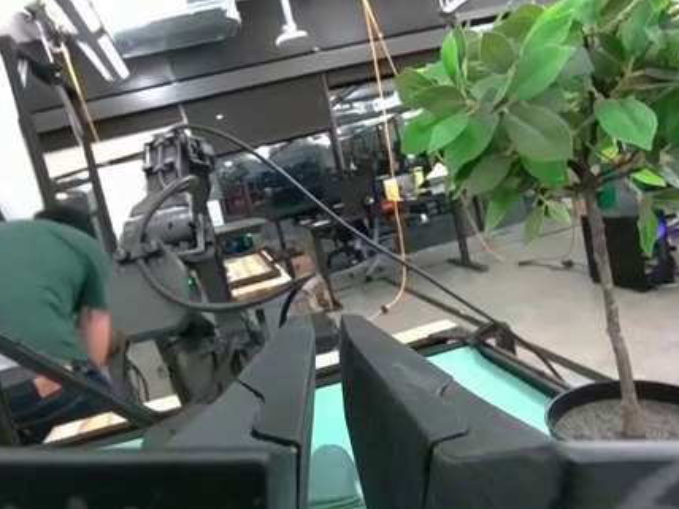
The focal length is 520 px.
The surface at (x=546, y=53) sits 293 millimeters from the camera.
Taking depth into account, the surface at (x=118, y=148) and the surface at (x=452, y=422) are 4858 millimeters apart.
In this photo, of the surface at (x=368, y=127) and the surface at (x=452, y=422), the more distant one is the surface at (x=368, y=127).
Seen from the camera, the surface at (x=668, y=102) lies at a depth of 333 millimeters.
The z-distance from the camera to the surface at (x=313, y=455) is 481 millimeters.
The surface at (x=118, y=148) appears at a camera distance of 4397 millimeters.
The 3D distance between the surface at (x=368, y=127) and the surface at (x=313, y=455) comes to 4563 millimeters.
